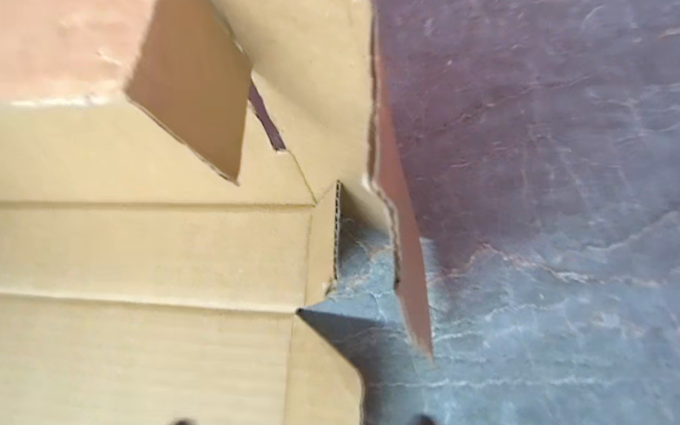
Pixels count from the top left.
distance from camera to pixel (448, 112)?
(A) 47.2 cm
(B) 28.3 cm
B
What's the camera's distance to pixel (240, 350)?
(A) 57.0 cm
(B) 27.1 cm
B
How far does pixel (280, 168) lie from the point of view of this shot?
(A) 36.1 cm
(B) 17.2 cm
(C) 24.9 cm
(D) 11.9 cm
C
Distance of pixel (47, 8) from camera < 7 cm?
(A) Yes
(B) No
B
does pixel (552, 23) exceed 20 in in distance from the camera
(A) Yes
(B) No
B
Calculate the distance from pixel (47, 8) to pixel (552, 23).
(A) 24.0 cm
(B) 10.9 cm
A
